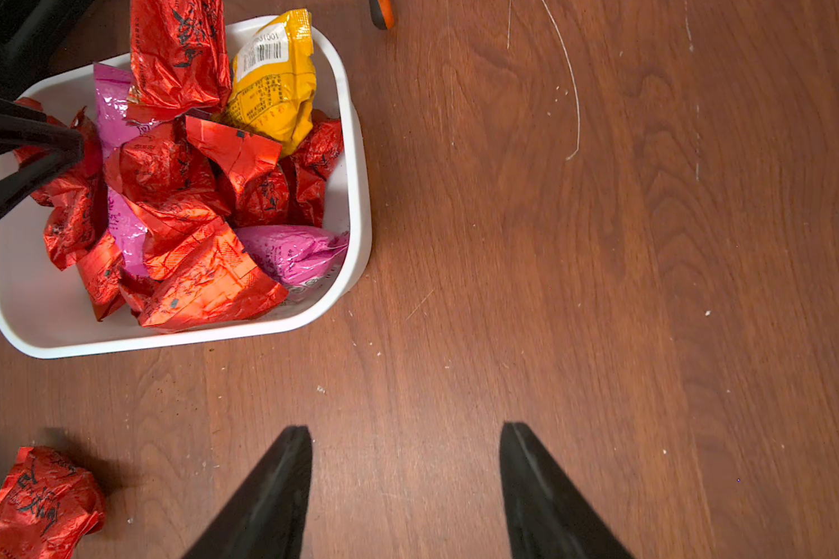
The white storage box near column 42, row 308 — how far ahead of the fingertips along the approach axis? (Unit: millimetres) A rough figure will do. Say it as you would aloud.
one hundred thirty-six millimetres
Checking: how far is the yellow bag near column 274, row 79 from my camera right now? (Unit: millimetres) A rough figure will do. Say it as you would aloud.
one hundred eighty-nine millimetres
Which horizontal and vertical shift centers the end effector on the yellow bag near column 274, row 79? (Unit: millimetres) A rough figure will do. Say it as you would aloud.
left: sixty-nine millimetres, up: sixty-eight millimetres
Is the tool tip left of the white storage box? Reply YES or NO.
NO
